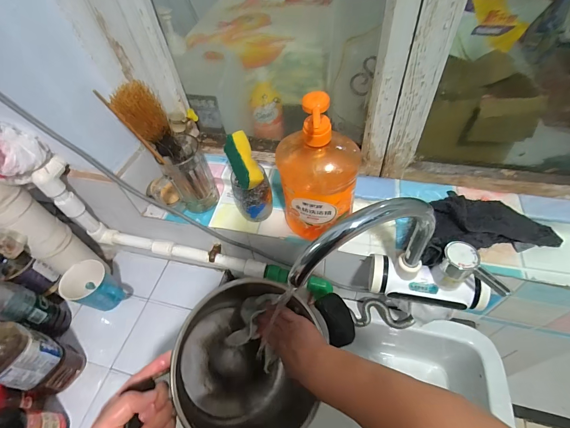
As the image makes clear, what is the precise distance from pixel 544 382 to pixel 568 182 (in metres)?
1.04

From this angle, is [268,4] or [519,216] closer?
[519,216]

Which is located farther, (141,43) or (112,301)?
(112,301)

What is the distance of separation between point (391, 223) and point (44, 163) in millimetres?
607

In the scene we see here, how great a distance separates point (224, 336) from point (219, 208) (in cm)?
24.6

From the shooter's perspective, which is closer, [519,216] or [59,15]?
[59,15]

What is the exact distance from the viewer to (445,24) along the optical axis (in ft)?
1.20

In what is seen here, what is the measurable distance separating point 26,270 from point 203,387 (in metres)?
0.45

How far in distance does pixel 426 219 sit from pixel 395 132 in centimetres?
20.2

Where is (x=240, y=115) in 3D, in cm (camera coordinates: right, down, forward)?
(-9.2, -20.5, 63.1)

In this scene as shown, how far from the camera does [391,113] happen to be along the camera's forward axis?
47.8 centimetres

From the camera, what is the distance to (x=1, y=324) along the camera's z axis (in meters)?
0.51

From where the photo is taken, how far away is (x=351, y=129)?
702 millimetres

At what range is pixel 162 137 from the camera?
478 millimetres

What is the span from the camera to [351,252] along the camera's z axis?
1.765 feet

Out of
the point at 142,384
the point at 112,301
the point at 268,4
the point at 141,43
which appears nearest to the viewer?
the point at 142,384

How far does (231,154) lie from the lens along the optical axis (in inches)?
19.57

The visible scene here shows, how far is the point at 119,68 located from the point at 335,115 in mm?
449

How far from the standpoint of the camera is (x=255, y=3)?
0.94 metres

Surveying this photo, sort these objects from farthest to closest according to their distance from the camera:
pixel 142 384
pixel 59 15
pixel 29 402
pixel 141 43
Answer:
pixel 29 402, pixel 141 43, pixel 59 15, pixel 142 384

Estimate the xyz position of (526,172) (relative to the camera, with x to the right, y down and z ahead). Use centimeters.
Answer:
(40.6, -7.0, 50.8)

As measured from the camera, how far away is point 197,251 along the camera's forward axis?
0.62m

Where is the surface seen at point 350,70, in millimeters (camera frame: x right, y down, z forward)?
(140, -306, 643)
